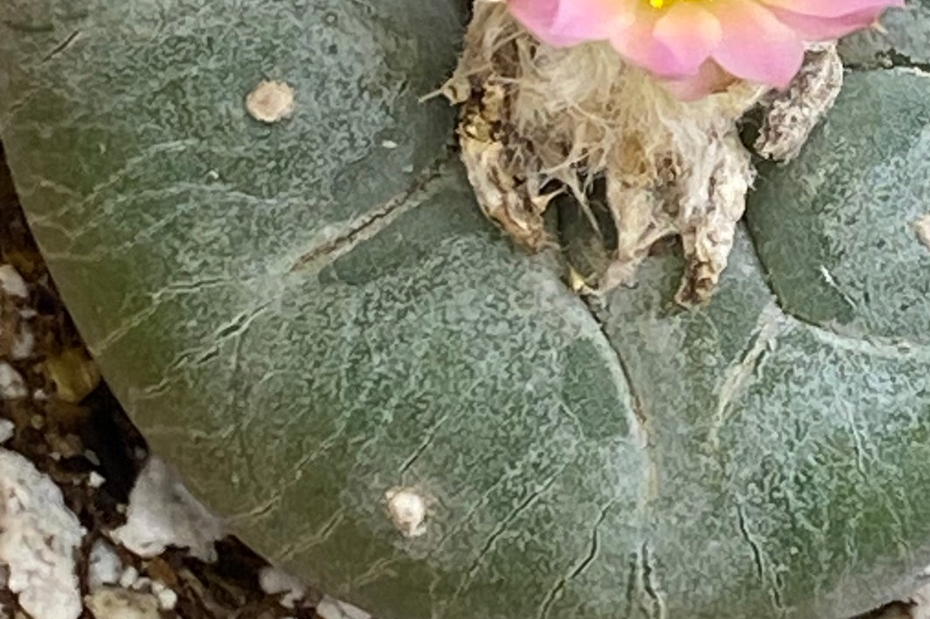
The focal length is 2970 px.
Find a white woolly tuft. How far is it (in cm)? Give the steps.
Pixel: (615, 140)
Edges: (447, 93), (790, 158)
Size in pixels = √((790 - 447)² + (158 - 93)²) = 349 px
True size ≈ 1.7 cm
Depth = focal length × true size / size in pixels = 2970 × 1.7 / 349 = 14.5 cm
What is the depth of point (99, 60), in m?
0.156
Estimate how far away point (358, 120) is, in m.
0.153
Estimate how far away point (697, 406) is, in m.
0.155
